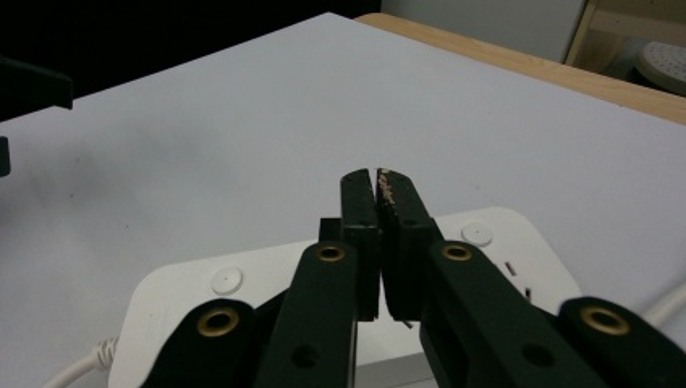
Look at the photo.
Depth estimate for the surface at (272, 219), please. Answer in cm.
The camera is 24.8 centimeters from the surface at (272, 219).

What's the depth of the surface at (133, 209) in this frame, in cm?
About 26.5 centimeters.

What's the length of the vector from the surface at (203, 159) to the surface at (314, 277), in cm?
The distance is about 27.4 centimeters.

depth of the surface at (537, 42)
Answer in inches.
Looks like 52.0 inches.

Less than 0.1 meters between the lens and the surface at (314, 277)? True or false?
true

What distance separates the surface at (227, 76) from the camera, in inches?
It's 17.7 inches away.

